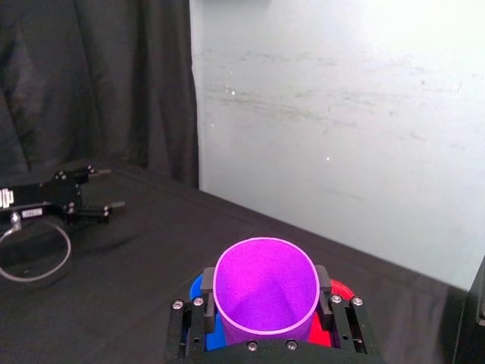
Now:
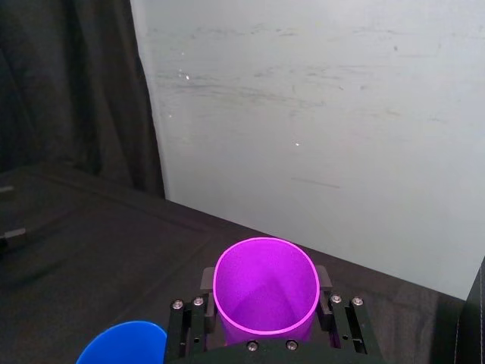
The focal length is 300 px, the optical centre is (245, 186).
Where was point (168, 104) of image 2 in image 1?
[212, 114]
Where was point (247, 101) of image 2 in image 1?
[286, 117]
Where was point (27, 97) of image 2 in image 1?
[98, 100]
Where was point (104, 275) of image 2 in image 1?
[172, 248]
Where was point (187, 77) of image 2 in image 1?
[233, 92]
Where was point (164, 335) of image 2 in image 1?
hidden
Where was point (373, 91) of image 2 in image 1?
[400, 117]
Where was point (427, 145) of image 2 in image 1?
[445, 167]
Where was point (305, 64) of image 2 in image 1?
[341, 90]
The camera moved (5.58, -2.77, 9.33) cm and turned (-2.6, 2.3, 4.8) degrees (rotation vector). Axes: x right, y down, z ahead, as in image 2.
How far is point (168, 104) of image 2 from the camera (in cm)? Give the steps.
Match in image 1: (212, 114)
Lens distortion: small
Corrected for the turn = (212, 114) rotated by (2.6, -2.3, -4.8) degrees = (193, 103)
Disparity in x = 193 - 168 = 25 px
Pixels from centre = 193 - 245 = -52 px
Depth = (focal length × move right - pixels from centre × move ahead) / disparity = (300 × 5.58 - (-52) × 9.33) / 25 = (1674 - (-485.16)) / 25 = 2159.16 / 25 = 86.4 cm
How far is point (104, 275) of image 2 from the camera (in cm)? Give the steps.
Match in image 1: (172, 248)
Lens distortion: small
Corrected for the turn = (172, 248) rotated by (2.6, -2.3, -4.8) degrees = (165, 241)
Disparity in x = 165 - 104 = 61 px
Pixels from centre = 165 - 245 = -80 px
Depth = (focal length × move right - pixels from centre × move ahead) / disparity = (300 × 5.58 - (-80) × 9.33) / 61 = (1674 - (-746.4)) / 61 = 2420.4 / 61 = 39.7 cm
